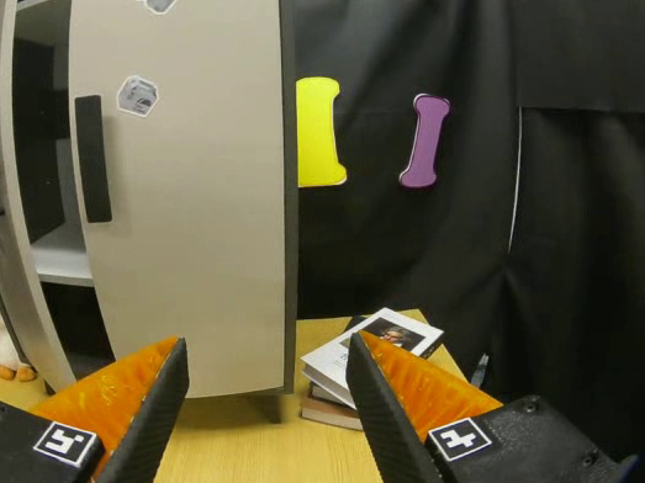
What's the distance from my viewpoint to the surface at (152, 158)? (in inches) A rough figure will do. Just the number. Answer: 15
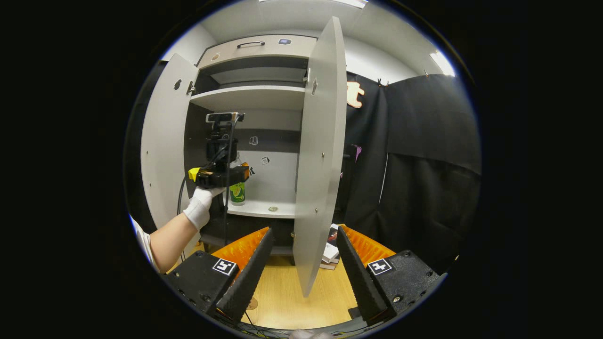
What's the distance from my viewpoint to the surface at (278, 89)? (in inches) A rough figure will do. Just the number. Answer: 13
